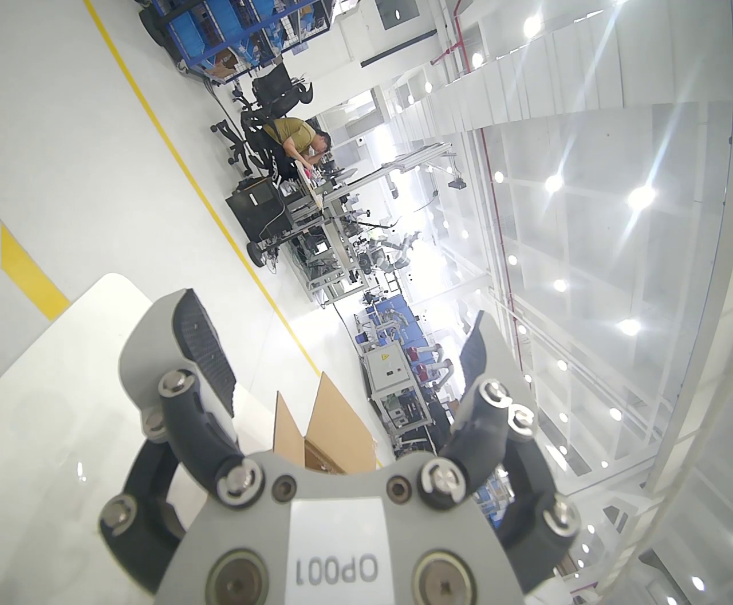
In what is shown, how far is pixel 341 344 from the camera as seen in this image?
476.9cm

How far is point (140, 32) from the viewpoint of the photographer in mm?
2152

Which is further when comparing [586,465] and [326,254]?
[586,465]

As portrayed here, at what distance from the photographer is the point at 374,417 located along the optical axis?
4767 mm

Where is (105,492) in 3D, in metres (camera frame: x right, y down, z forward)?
(-0.270, 0.217, 0.280)

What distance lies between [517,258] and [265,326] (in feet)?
18.820

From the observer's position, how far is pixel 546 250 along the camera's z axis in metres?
5.059

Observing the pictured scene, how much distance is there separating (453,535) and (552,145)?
5.564 m

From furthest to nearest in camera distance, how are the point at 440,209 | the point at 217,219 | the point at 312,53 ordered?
the point at 440,209
the point at 312,53
the point at 217,219

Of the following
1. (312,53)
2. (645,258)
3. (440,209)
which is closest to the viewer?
(645,258)

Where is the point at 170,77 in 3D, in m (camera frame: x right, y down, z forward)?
(-1.710, -2.113, 2.459)

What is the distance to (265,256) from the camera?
2.872m

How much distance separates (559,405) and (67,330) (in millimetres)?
8331

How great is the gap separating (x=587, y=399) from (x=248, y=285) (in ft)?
22.243

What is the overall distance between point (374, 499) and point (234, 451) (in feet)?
0.145

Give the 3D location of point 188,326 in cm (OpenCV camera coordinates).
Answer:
(-6.4, 1.2, 10.8)

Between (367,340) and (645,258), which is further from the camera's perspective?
(367,340)

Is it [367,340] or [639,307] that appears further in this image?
[367,340]

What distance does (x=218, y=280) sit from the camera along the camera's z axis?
197.4 cm

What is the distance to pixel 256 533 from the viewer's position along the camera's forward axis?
0.064 m

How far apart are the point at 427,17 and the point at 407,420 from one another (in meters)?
7.987

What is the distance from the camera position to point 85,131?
125.5cm

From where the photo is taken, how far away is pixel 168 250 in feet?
5.154
